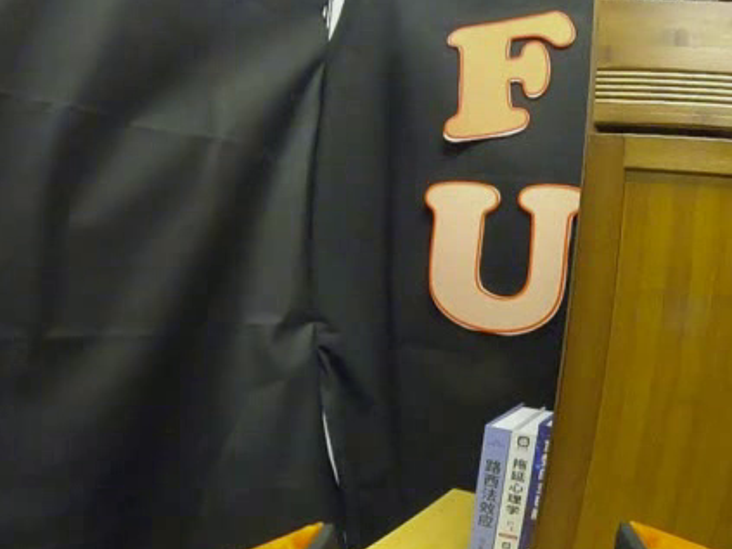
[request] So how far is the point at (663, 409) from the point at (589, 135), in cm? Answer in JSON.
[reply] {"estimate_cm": 25.9}
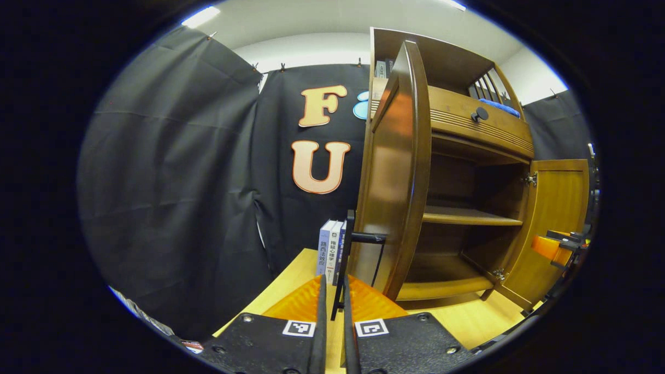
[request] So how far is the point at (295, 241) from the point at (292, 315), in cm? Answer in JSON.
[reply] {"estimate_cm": 107.5}
